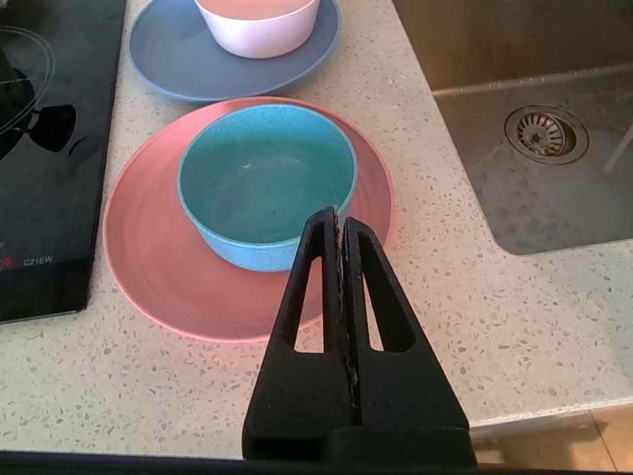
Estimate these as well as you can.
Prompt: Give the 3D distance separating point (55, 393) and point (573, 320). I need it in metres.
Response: Around 0.328 metres

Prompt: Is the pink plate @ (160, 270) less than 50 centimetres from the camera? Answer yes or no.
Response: Yes

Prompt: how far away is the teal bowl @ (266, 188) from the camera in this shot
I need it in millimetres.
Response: Around 307 millimetres

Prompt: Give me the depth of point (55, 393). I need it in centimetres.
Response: Around 25.8 centimetres

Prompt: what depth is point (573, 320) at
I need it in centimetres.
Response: Around 27.2 centimetres

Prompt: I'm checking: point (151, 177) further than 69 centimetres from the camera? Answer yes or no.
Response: No

